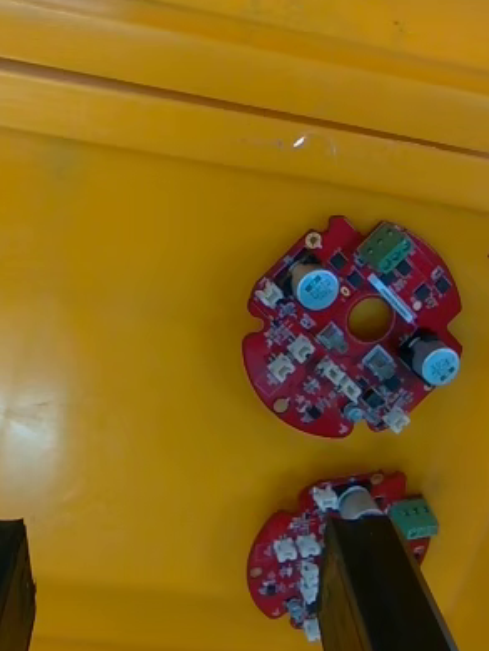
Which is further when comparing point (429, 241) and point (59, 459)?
point (59, 459)

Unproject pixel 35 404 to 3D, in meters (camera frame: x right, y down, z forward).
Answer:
(-0.089, 0.034, 0.280)

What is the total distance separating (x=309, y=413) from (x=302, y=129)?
0.139 m

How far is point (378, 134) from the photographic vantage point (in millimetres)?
179

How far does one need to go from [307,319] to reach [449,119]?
10.3cm

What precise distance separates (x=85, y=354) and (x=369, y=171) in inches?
5.71

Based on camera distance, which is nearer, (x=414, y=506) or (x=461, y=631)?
(x=414, y=506)

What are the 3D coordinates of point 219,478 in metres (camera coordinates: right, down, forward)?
(-0.012, 0.068, 0.309)

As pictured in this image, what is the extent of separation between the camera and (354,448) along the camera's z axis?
31.1 cm

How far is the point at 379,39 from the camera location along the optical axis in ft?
0.741

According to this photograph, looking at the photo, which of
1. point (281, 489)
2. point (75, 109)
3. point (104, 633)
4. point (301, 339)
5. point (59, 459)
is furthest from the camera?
point (104, 633)

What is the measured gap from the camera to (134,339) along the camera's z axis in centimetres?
27.0

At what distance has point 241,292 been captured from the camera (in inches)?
10.49

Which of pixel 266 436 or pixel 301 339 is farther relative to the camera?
pixel 266 436

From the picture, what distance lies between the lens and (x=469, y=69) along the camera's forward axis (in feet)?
0.772

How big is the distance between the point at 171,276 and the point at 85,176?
0.052m

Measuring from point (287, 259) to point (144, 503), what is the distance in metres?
0.136

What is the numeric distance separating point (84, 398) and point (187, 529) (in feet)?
0.282

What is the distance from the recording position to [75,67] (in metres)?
0.158

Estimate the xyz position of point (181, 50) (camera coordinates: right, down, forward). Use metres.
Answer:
(-0.016, -0.070, 0.160)

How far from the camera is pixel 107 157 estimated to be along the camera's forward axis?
0.233 meters

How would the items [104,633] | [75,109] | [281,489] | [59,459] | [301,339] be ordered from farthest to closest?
1. [104,633]
2. [281,489]
3. [59,459]
4. [301,339]
5. [75,109]

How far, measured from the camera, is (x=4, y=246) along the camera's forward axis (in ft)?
0.801
